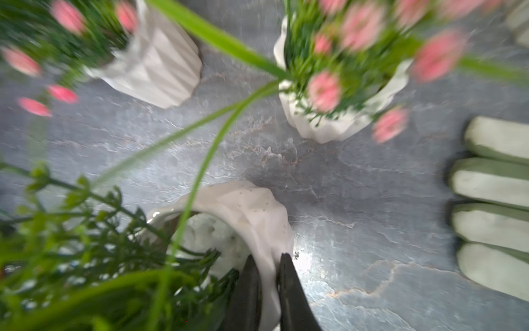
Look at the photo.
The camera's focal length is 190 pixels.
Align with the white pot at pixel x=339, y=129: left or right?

right

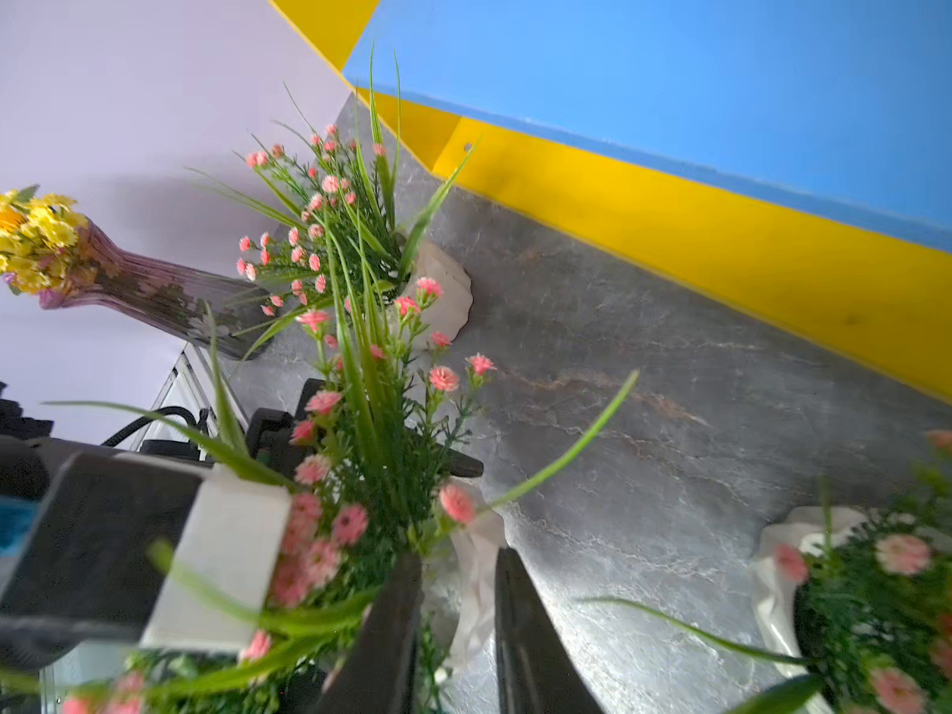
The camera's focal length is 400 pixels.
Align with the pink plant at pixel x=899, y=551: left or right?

right

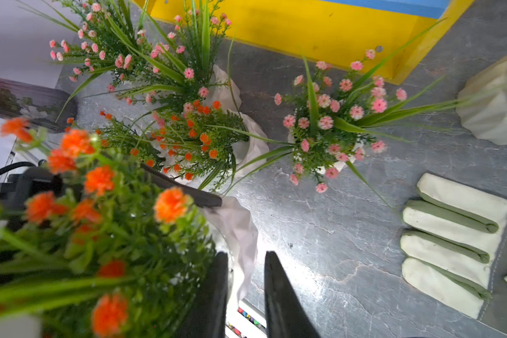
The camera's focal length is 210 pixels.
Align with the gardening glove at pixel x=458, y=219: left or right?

right

